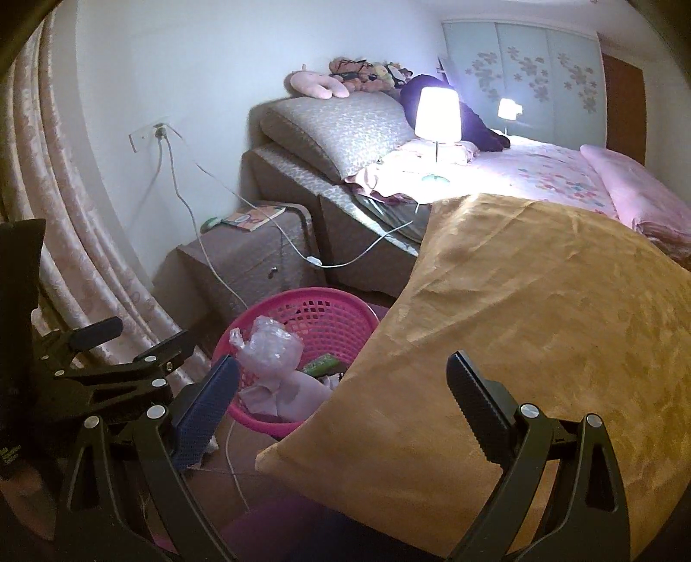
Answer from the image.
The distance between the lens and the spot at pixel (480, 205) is 0.36 m.
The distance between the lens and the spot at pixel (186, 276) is 1.01 m.
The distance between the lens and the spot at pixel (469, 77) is 2.40 m.
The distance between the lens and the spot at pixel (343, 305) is 0.34 m.
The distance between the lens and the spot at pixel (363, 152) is 1.05 m.
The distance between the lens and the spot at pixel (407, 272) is 0.92 m.
